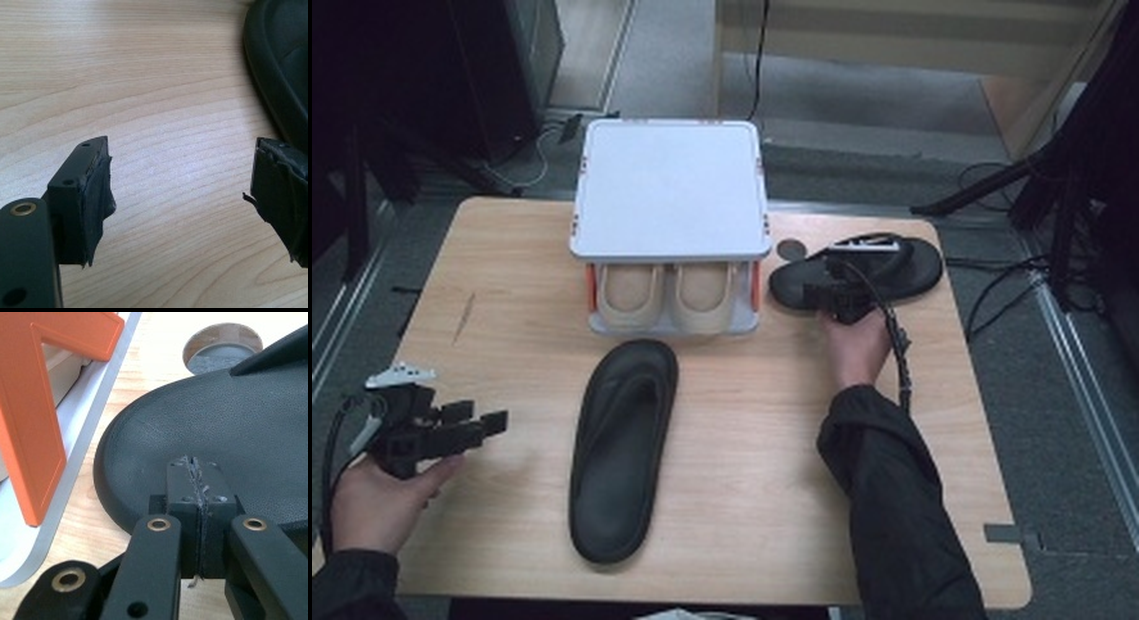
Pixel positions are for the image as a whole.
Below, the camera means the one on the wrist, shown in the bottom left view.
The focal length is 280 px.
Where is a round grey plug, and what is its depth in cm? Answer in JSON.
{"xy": [222, 343], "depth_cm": 19.5}
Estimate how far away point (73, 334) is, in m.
0.14
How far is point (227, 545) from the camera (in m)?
0.08
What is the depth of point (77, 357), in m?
0.17
